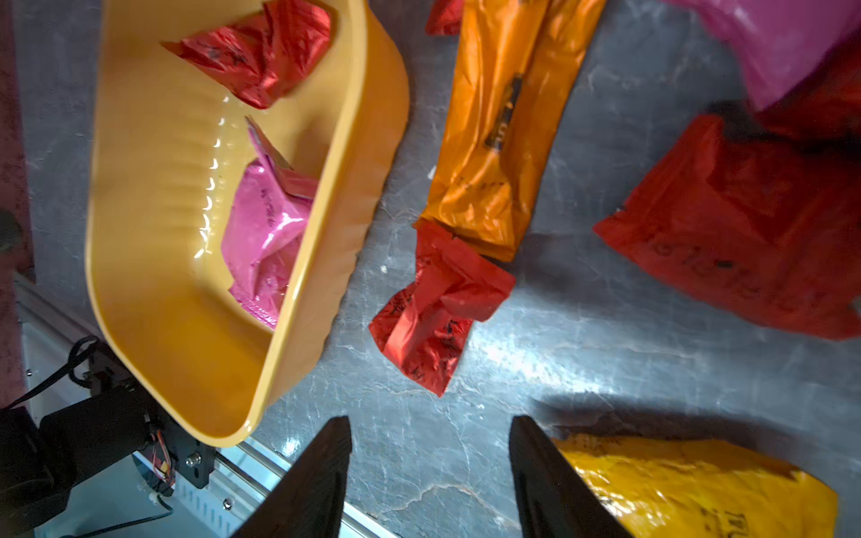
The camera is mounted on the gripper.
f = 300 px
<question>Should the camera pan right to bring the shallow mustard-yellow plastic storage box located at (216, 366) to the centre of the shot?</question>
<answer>No</answer>
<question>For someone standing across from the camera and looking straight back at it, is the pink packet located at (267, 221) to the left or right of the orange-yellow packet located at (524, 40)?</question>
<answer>Right</answer>
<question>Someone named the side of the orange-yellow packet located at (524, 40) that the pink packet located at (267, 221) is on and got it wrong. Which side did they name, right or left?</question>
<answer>Right</answer>
